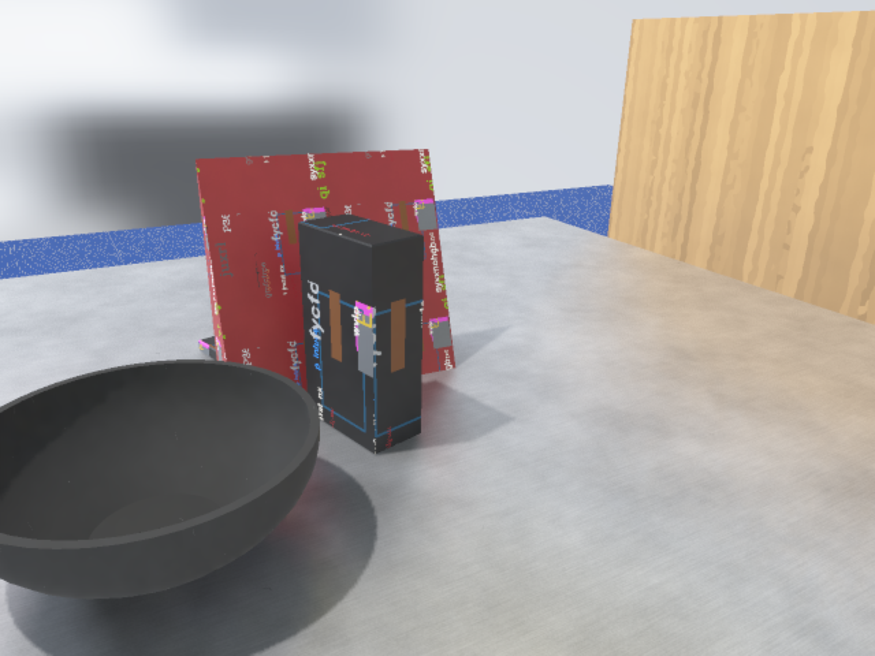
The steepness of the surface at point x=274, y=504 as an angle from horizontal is 81 degrees.
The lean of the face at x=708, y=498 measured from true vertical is 90 degrees.
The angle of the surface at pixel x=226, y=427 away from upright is 41 degrees.
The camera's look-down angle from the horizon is 22 degrees.
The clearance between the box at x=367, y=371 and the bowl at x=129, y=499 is 3.8 cm.
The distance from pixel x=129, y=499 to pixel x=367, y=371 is 11.6 cm.
